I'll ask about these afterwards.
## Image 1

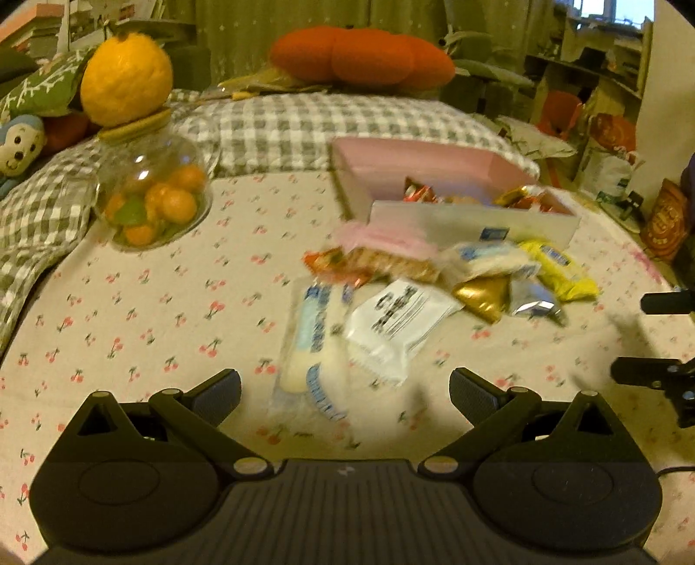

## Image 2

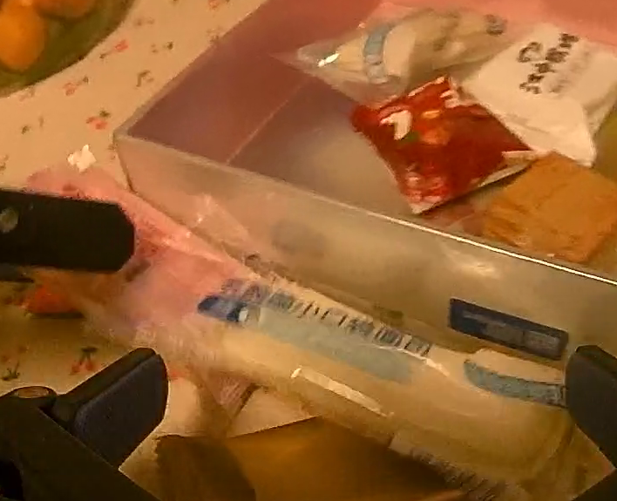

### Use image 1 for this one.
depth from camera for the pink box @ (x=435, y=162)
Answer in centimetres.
42.3 centimetres

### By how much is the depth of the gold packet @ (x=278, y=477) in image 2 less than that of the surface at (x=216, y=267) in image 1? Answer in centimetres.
11.6 centimetres

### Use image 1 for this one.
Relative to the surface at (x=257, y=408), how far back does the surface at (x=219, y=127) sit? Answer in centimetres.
18.3 centimetres

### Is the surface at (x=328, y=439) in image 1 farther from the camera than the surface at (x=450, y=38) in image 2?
no

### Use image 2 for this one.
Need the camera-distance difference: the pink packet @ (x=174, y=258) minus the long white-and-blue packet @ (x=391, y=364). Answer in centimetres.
3.1 centimetres

